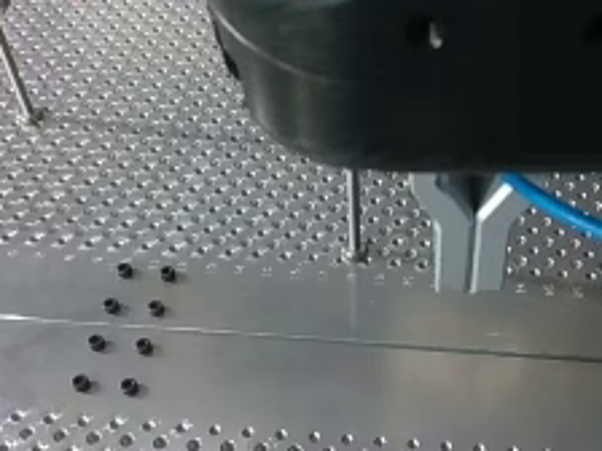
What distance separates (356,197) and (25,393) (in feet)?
0.79

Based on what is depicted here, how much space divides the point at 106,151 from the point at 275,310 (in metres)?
0.21

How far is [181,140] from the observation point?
26.93 inches

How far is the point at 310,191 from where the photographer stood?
63.6cm

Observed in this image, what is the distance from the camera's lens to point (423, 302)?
558 mm

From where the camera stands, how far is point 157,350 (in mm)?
548

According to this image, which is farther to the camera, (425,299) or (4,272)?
(4,272)

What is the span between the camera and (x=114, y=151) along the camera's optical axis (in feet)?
2.23

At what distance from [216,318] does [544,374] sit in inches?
8.69

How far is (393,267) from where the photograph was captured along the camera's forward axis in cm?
58.1

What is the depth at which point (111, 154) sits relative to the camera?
67.7cm

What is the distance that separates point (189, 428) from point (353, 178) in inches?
7.40

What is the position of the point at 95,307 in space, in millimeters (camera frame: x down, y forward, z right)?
(55, 575, -137)

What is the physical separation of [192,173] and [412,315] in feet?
0.71

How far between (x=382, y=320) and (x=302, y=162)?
17.3cm

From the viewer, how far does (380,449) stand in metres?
0.49

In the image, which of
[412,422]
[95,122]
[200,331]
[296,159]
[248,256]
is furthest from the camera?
[95,122]

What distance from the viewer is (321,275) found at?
0.58 meters

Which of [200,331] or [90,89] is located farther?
[90,89]

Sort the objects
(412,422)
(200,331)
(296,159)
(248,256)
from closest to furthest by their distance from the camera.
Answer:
(412,422)
(200,331)
(248,256)
(296,159)

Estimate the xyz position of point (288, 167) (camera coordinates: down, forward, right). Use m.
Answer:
(-0.046, 0.657, -0.009)

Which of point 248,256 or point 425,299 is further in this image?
point 248,256

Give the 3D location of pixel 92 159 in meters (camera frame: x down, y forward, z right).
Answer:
(-0.052, 0.675, -0.163)
